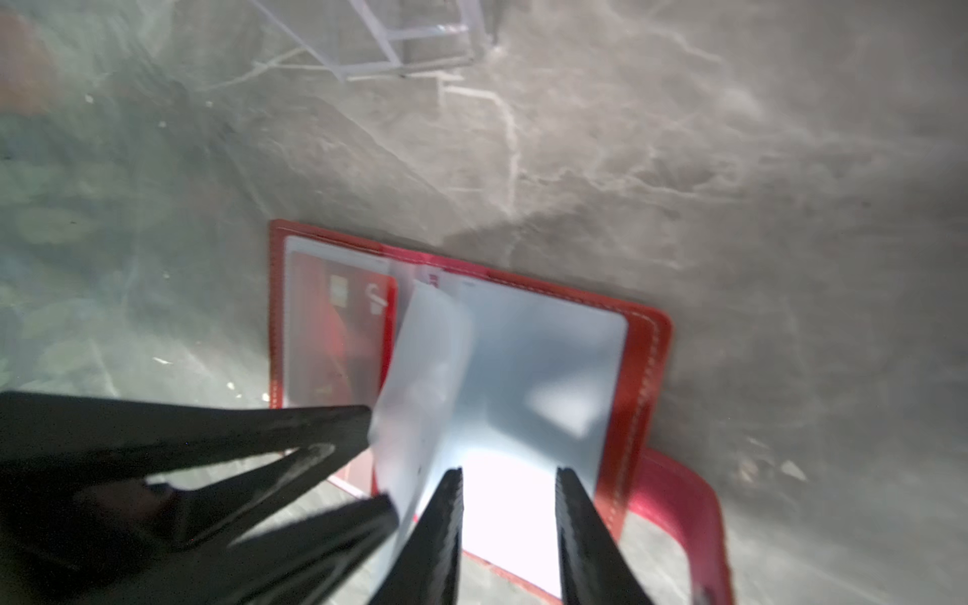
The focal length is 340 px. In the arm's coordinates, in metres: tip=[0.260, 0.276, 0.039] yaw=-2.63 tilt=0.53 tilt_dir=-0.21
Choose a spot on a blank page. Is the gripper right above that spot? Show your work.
Blank page: at (544, 356)
Where the gripper would land: (529, 442)
Offset right in the image ≈ 0.005 m
Offset up in the image ≈ 0.029 m
Image right, in the arm's axes = (cos(yaw), sin(yaw)) = (cos(-2.63), sin(-2.63)) = (-0.872, -0.490)
Image up, in the arm's axes = (-sin(yaw), cos(yaw)) = (0.490, -0.872)
Move = offset right × image right + offset up × image up = 0.005 × (-0.872, -0.490) + 0.029 × (0.490, -0.872) = (0.010, -0.028) m
Goal = tip + move = (0.260, 0.276) + (0.010, -0.028) = (0.270, 0.248) m
Length of the move = √(0.010² + (-0.028)²) = 0.030 m
Lined up (within 0.02 m)? 0.030 ≥ 0.02, so no
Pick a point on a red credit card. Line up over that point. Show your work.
Red credit card: at (336, 324)
Where the gripper would land: (529, 442)
Offset right in the image ≈ -0.085 m
Offset up in the image ≈ 0.032 m
Image right, in the arm's axes = (cos(yaw), sin(yaw)) = (cos(-2.63), sin(-2.63)) = (-0.872, -0.490)
Image up, in the arm's axes = (-sin(yaw), cos(yaw)) = (0.490, -0.872)
Move = offset right × image right + offset up × image up = -0.085 × (-0.872, -0.490) + 0.032 × (0.490, -0.872) = (0.090, 0.014) m
Goal = tip + move = (0.260, 0.276) + (0.090, 0.014) = (0.350, 0.290) m
Length of the move = √(0.090² + 0.014²) = 0.091 m
Lined up before moving (within 0.02 m)? 0.091 ≥ 0.02, so no
